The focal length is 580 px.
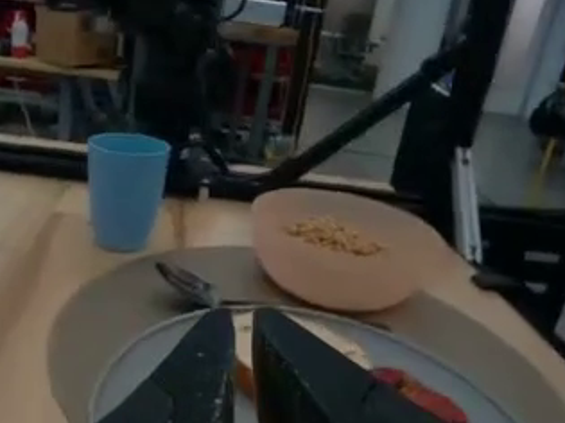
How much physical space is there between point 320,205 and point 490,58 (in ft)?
0.951

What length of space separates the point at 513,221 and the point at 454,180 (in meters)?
0.117

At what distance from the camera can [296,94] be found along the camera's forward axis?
3880 millimetres

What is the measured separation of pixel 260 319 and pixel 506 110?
5.465m

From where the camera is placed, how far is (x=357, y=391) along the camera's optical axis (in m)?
0.073

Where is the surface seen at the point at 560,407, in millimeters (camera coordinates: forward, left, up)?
(447, -200, -144)

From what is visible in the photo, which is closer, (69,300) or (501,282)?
(69,300)

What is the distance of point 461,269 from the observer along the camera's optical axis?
0.682 metres

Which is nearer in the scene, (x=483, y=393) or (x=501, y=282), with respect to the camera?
(x=483, y=393)

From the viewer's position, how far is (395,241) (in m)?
0.596

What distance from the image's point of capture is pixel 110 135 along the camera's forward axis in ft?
1.855

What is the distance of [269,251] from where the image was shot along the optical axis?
1.629ft

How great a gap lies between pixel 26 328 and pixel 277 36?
7.430 feet

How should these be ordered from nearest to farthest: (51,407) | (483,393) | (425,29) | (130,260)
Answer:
(51,407)
(483,393)
(130,260)
(425,29)

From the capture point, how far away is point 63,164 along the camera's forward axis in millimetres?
742

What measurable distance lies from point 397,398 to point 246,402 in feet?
1.010

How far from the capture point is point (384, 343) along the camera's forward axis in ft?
1.477

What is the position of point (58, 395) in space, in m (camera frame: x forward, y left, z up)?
(0.340, 0.139, -0.114)

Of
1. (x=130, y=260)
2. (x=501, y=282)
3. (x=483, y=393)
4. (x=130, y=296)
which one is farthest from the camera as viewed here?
(x=501, y=282)

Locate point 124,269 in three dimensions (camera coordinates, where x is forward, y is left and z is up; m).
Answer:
(0.515, 0.144, -0.053)

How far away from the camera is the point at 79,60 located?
8.244ft

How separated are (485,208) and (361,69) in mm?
4578

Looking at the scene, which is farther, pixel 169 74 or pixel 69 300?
pixel 169 74
